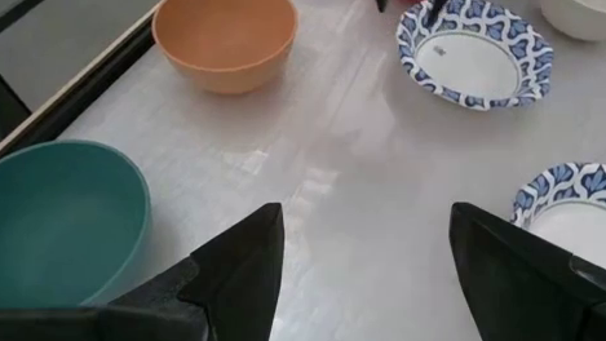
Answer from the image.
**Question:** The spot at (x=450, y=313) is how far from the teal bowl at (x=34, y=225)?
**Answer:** Looks like 36.7 cm.

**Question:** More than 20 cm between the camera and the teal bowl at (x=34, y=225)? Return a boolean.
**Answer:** True

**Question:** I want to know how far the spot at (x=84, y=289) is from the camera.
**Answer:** Close to 35.9 cm.

